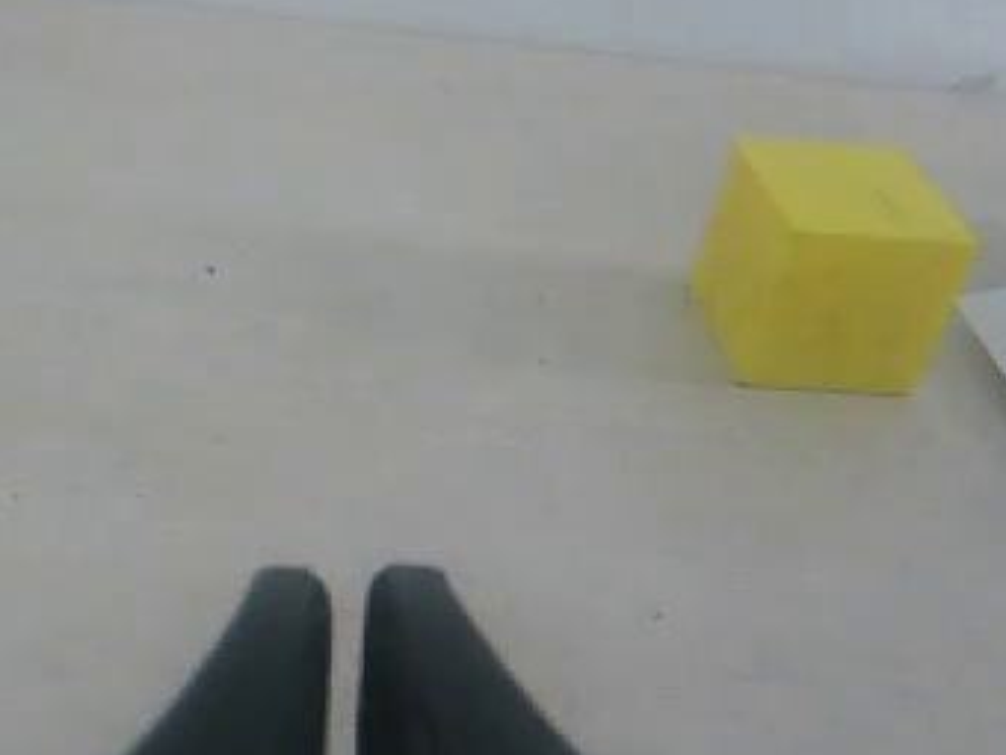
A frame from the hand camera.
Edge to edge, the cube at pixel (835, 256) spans 0.090 m.
